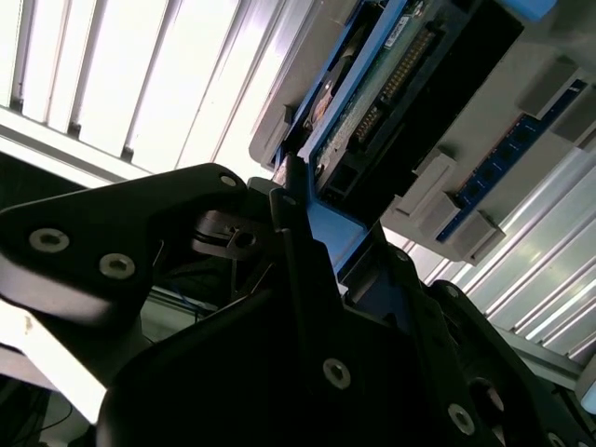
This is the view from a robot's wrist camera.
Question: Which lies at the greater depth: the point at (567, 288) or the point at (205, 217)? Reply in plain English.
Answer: Measured from the camera, the farther of the point at (567, 288) and the point at (205, 217) is the point at (567, 288).

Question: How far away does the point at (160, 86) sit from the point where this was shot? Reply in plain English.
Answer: Measured from the camera, the point at (160, 86) is 252 mm away.

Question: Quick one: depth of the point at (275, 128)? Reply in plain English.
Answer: The range from the camera to the point at (275, 128) is 255 mm.

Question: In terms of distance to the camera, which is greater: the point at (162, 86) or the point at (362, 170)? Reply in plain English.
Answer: From the camera's viewpoint, the farther of the point at (162, 86) and the point at (362, 170) is the point at (162, 86).

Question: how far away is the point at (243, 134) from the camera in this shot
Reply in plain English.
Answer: Measured from the camera, the point at (243, 134) is 270 mm away.

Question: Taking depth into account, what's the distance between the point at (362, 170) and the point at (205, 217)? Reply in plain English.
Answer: The actual distance between the point at (362, 170) and the point at (205, 217) is close to 53 mm.

